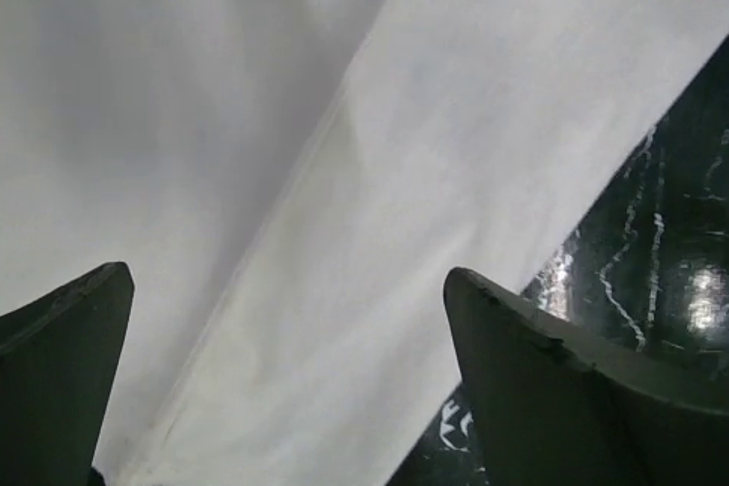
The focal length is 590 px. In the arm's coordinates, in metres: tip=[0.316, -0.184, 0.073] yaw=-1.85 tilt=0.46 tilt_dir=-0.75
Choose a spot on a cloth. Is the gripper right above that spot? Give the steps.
Cloth: at (290, 77)
Going straight down, the gripper lands at: (252, 190)
Gap right in the image ≈ 0.013 m
Gap up in the image ≈ 0.038 m
Image right, in the arm's axes = (cos(yaw), sin(yaw)) = (cos(-1.85), sin(-1.85)) = (-0.276, -0.961)
Image up, in the arm's axes = (-sin(yaw), cos(yaw)) = (0.961, -0.276)
Move = gap right × image right + gap up × image up = 0.013 × (-0.276, -0.961) + 0.038 × (0.961, -0.276) = (0.033, -0.023) m
Goal = tip + move = (0.316, -0.184) + (0.033, -0.023) = (0.349, -0.207) m
Length of the move = √(0.033² + (-0.023)²) = 0.040 m
Lined up (within 0.02 m)? 0.040 ≥ 0.02, so no
